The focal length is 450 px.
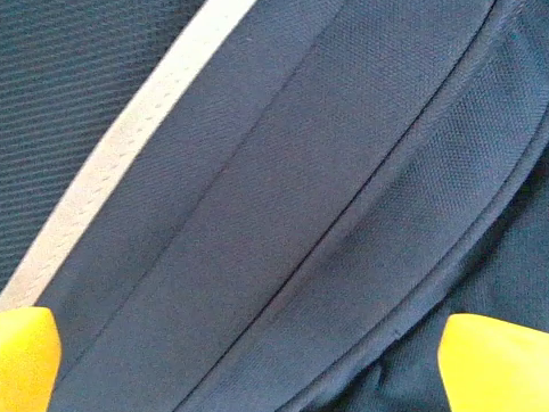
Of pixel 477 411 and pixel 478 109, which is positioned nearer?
pixel 477 411

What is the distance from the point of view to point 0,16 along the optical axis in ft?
0.33

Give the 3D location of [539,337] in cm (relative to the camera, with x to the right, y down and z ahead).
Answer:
(4.7, 2.3, 8.2)

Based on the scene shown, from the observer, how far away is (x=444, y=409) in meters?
0.15

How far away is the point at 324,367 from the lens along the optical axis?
0.460 feet

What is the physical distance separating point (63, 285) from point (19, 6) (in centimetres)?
6.8

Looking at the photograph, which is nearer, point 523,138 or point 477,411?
point 477,411

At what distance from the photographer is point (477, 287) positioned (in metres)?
0.14

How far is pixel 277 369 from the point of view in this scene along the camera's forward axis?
138 millimetres

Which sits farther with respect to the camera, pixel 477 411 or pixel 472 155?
pixel 472 155

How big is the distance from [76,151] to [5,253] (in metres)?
0.03

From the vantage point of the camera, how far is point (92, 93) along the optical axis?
0.10m

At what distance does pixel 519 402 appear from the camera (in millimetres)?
71

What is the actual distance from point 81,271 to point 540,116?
0.427 ft

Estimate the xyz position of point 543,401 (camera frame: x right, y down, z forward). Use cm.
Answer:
(3.8, 2.8, 6.6)

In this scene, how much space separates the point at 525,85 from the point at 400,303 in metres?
0.07

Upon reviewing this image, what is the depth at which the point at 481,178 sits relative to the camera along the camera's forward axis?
0.13 m

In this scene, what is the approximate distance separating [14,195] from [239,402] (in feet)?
0.29

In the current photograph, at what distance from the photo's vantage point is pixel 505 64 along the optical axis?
124mm

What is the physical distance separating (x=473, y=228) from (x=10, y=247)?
0.12m

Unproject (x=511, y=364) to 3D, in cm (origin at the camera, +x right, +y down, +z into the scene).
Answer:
(3.8, 2.5, 7.4)
